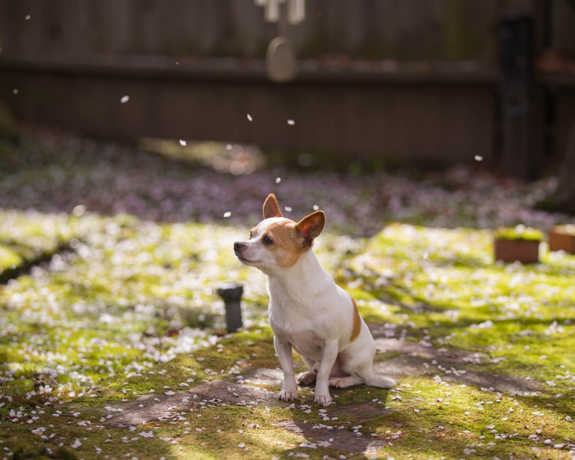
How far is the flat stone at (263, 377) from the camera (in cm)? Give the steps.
Endpoints: (243, 374), (283, 378)
True span ~ 25.9 cm
Span in pixels = sqrt((283 - 243)**2 + (378 - 374)**2) = 40 px
Focal length ~ 720 px
Depth = focal length * true span / span in pixels = 720 * 25.9 / 40 = 466.2 cm
